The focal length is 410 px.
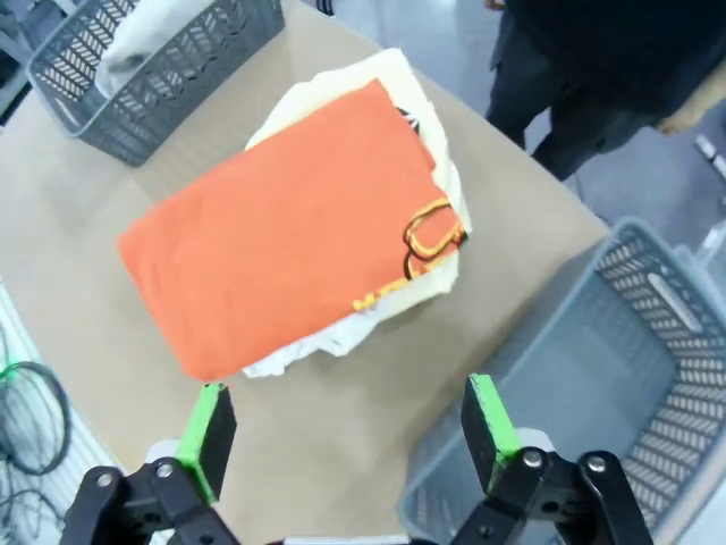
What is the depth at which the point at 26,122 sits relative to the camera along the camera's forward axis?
49.0 centimetres

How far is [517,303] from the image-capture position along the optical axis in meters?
0.403

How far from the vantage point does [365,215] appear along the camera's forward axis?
1.018ft

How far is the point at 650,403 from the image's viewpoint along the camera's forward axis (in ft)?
1.224

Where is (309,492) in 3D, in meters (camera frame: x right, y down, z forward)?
(-0.057, 0.221, 0.396)

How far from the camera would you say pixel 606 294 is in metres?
0.392

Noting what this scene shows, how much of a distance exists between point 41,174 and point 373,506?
2.106 feet

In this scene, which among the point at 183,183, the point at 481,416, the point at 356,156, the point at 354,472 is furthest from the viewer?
the point at 183,183

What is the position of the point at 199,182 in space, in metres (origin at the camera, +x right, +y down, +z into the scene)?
(-0.147, -0.090, 0.343)

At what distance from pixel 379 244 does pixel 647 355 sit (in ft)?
1.094

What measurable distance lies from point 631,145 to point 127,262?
1.653 m

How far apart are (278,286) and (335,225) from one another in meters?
0.066

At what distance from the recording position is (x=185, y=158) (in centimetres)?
45.0

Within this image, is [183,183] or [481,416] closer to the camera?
[481,416]

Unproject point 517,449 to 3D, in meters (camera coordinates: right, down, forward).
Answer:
(0.041, 0.044, 0.098)

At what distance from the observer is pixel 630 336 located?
38.4cm

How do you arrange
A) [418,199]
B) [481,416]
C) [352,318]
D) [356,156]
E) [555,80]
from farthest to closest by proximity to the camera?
[555,80]
[352,318]
[356,156]
[418,199]
[481,416]

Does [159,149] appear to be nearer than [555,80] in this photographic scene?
Yes

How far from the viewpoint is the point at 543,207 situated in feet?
1.354

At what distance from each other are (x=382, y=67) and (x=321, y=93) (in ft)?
0.216

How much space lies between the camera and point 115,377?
427mm

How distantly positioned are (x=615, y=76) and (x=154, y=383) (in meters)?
0.724
